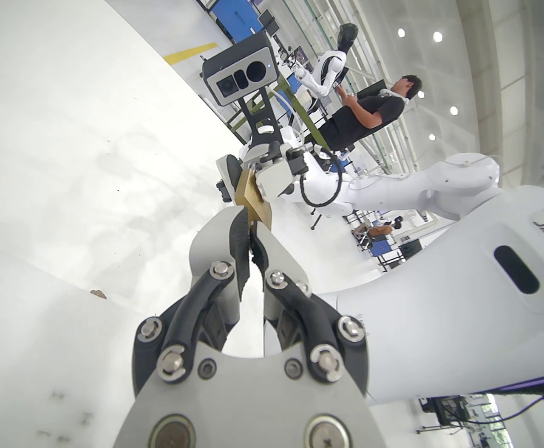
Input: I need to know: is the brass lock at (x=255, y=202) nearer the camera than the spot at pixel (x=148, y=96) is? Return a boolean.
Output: true
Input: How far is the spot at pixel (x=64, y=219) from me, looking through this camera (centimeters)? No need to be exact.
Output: It's 18 cm away.
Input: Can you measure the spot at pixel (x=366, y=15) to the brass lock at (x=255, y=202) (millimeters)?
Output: About 6104 mm apart.
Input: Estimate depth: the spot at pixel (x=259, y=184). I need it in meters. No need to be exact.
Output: The depth is 0.13 m.
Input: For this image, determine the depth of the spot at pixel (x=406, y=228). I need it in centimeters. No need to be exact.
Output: The spot at pixel (x=406, y=228) sits about 443 cm away.
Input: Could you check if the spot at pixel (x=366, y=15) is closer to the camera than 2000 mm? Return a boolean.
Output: false
